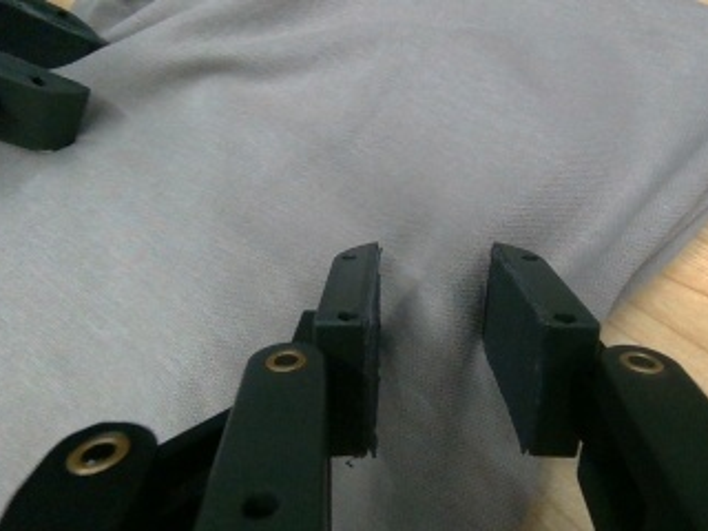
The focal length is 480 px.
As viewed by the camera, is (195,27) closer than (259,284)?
No

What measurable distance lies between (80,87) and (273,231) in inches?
3.13

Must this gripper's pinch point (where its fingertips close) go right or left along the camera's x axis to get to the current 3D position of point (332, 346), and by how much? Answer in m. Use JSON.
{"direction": "left", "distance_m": 0.020}

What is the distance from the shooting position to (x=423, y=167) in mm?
127

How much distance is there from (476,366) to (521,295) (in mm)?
22

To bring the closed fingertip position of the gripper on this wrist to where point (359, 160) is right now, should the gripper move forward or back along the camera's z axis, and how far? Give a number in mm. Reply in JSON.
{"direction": "forward", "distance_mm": 21}

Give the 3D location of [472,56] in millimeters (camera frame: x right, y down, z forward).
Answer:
(38, -67, 152)

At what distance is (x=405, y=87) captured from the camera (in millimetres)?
147

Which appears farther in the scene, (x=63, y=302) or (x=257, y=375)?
(x=63, y=302)

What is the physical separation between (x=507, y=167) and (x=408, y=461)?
75mm

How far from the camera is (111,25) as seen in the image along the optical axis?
182 mm

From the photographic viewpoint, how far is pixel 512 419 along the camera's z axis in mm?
82

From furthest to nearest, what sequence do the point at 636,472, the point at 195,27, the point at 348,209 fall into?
the point at 195,27
the point at 348,209
the point at 636,472

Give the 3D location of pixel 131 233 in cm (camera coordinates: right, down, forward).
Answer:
(-5.6, -0.8, 12.6)

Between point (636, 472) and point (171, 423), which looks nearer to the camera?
point (636, 472)

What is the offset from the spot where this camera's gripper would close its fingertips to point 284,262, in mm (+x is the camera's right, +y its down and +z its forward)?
(-33, -7, 3)

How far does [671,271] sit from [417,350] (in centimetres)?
6.4

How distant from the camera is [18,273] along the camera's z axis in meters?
0.122

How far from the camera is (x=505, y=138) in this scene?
0.127 metres

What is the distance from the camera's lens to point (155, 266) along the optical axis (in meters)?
0.118

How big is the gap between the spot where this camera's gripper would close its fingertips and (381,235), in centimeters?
1.7

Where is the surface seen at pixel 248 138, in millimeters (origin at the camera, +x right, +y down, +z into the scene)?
(-31, -37, 143)

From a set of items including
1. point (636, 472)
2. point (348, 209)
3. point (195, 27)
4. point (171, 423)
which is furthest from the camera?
point (195, 27)

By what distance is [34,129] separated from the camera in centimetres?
13.8

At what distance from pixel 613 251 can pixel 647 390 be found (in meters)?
0.047

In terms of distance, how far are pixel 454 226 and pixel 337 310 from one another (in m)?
0.047

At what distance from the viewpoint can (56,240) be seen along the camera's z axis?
12.8 cm
